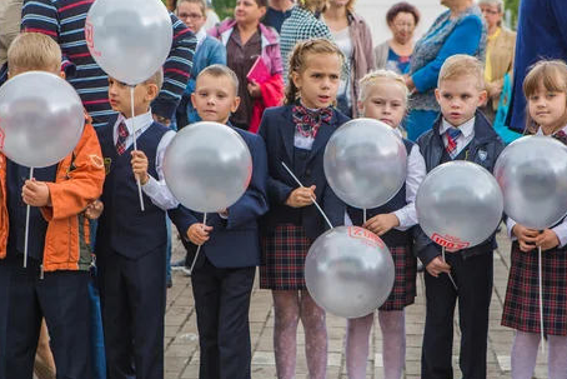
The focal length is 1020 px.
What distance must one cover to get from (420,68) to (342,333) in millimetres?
2193

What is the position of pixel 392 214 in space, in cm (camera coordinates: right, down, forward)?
(47, 11, 437)

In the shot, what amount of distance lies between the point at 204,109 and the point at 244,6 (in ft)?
12.2

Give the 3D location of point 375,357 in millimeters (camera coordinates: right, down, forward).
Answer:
(507, 924, 5599)

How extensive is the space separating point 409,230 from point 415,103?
301 cm

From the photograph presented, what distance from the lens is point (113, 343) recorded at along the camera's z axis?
14.2 feet

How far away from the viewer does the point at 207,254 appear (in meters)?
4.26

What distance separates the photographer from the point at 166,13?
13.8 feet

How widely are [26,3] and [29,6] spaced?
0.13 feet

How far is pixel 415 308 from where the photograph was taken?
6704 mm

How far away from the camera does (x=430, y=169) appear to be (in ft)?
14.7

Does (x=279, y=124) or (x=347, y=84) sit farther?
(x=347, y=84)

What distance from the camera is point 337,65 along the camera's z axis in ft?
14.5

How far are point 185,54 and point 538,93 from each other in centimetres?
168

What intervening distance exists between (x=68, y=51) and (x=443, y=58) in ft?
10.7

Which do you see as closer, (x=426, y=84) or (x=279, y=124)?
(x=279, y=124)

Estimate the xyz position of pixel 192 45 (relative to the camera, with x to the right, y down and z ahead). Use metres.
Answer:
(-0.44, -0.70, 4.99)

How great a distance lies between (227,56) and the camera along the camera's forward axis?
798 centimetres

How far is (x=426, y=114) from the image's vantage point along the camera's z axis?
7452 millimetres

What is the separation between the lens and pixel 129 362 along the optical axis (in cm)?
442
